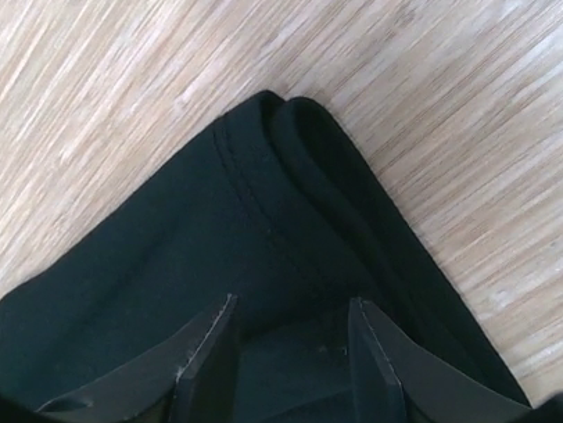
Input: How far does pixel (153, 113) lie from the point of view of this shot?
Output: 20 cm
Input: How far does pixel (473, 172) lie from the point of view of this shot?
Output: 16 cm
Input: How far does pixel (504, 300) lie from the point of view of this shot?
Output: 17 cm
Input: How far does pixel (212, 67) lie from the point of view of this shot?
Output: 19 cm
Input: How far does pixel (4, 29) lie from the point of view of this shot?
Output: 22 cm
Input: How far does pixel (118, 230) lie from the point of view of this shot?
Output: 21 cm
